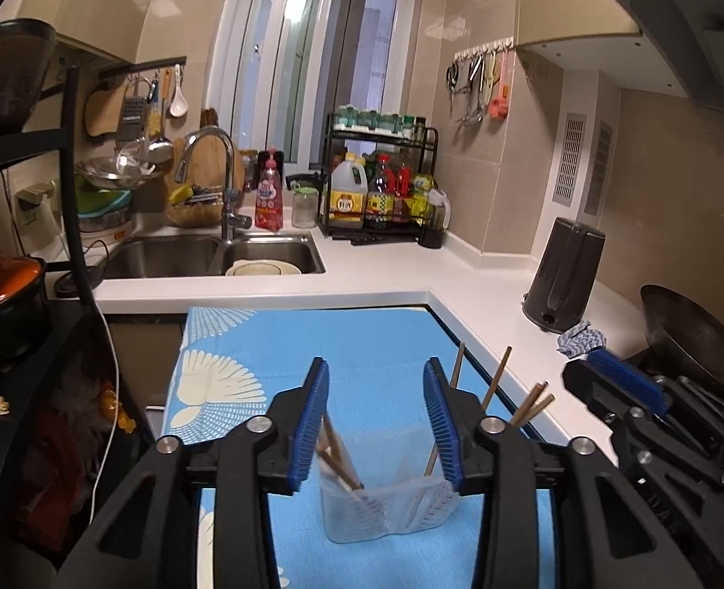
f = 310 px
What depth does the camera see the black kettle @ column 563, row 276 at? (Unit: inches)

Close to 21.5 in.

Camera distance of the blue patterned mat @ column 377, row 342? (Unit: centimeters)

Close to 61.1 cm.

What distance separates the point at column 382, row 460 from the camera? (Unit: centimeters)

Estimated at 25.2 cm.

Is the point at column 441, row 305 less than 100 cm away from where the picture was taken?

yes

